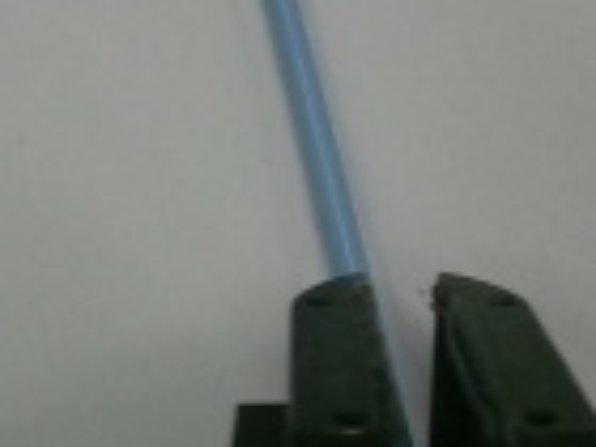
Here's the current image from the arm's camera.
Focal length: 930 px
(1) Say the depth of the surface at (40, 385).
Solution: About 11.3 centimeters.
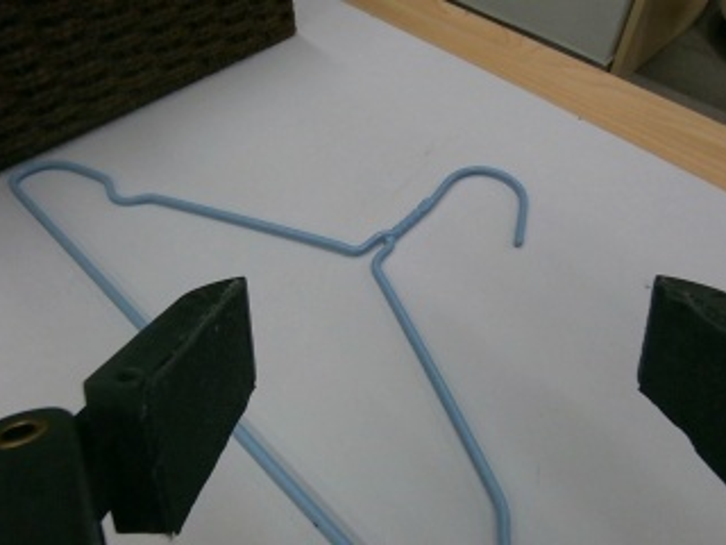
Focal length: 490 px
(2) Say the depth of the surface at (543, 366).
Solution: About 21.1 centimeters.
